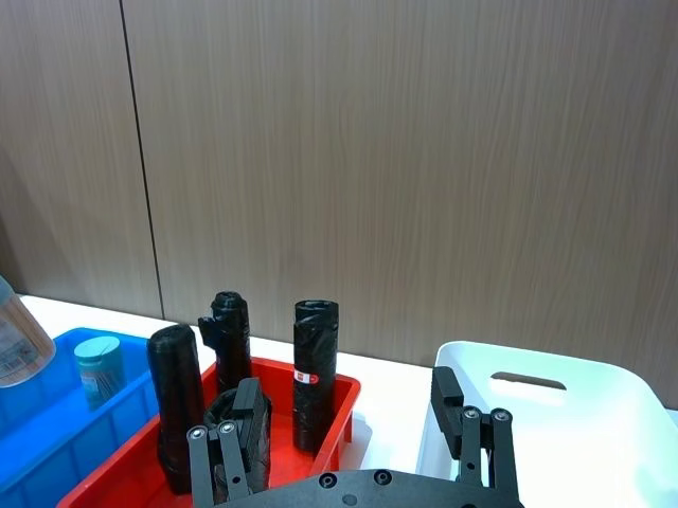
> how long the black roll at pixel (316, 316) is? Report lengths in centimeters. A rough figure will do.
About 16 cm
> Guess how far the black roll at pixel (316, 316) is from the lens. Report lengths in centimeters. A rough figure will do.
About 42 cm
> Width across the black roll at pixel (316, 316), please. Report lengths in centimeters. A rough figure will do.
About 4 cm
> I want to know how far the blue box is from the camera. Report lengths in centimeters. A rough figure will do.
About 37 cm
